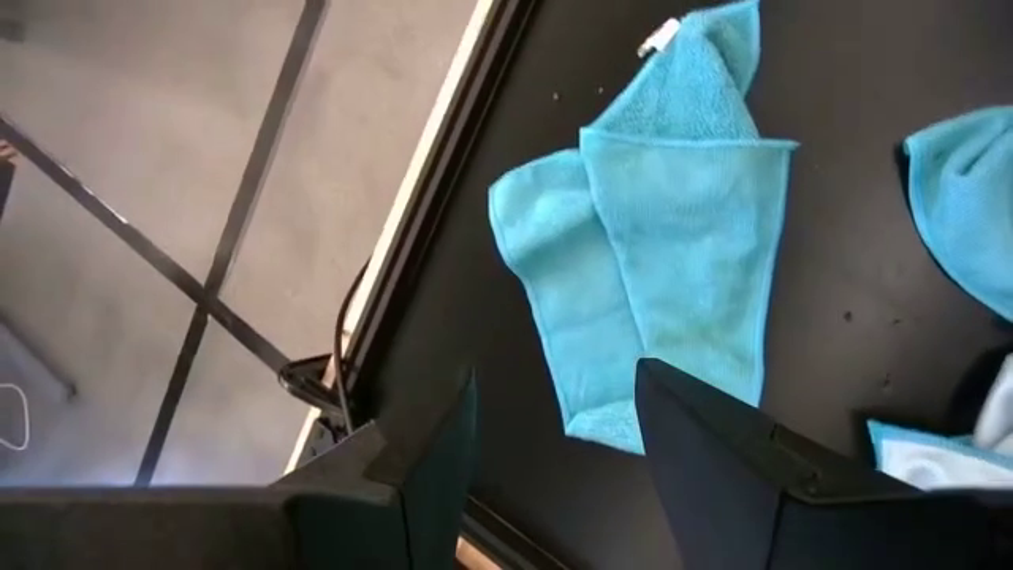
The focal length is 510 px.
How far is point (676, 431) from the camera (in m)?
0.085
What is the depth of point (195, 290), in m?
1.731
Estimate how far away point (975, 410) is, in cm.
28.4
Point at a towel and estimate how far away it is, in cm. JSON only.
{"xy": [673, 271], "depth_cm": 33.0}
